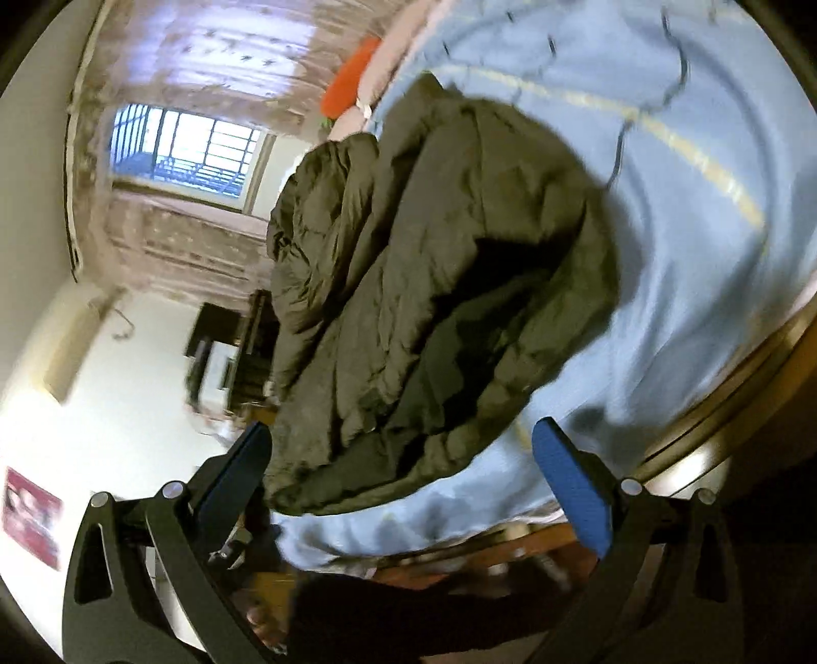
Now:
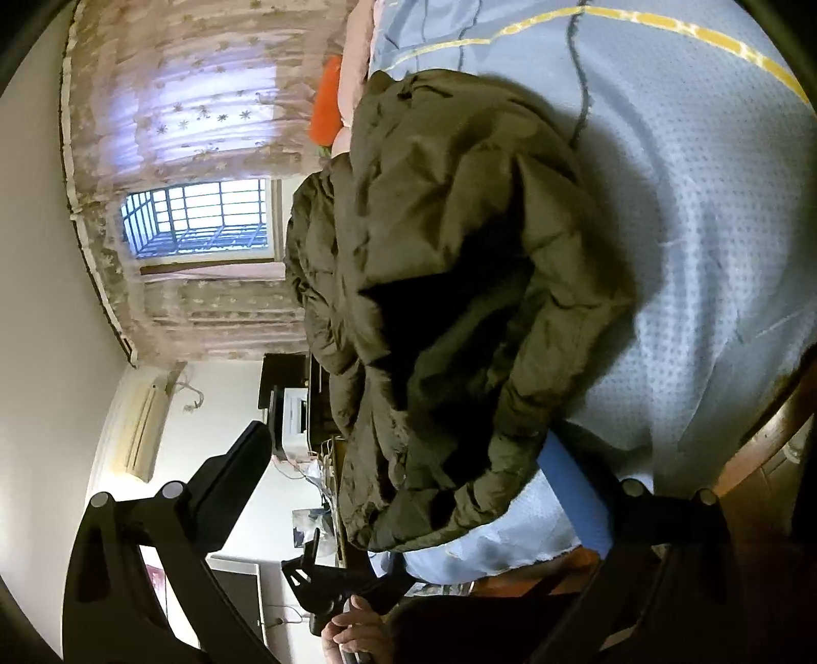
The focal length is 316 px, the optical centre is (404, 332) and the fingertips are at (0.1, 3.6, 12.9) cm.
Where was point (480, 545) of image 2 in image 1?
[428, 503]
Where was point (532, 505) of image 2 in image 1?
[493, 460]
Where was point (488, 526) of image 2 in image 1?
[446, 480]
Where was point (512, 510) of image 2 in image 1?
[474, 464]
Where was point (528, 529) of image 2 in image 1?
[483, 485]
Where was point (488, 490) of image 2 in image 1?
[464, 439]
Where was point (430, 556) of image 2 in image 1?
[359, 520]
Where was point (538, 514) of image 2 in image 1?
[497, 469]
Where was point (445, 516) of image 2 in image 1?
[409, 466]
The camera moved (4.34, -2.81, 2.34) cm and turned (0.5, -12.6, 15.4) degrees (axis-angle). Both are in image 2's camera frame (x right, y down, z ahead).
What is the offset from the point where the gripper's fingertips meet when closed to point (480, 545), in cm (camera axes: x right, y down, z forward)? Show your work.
In image 1: (428, 503)
Lens distortion: too large to triangulate
Depth by eye ≈ 16.6 cm
Right of the camera ≈ 4.9 cm
Down from the camera ≈ 13.8 cm
From the fingertips = (right, down, depth) - fingertips = (4.9, 13.8, 16.6) - (0.1, 3.6, 12.9) = (4.8, 10.2, 3.7) cm
Would the fingertips close on that exact spot? no
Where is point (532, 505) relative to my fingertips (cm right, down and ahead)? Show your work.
In image 1: (493, 460)
Lens distortion: too large to triangulate
Depth by eye ≈ 12.3 cm
Right of the camera ≈ 6.0 cm
Down from the camera ≈ 8.1 cm
From the fingertips = (right, down, depth) - fingertips = (6.0, 8.1, 12.3) - (0.1, 3.6, 12.9) = (5.9, 4.5, -0.6) cm
Would the fingertips close on that exact spot? no
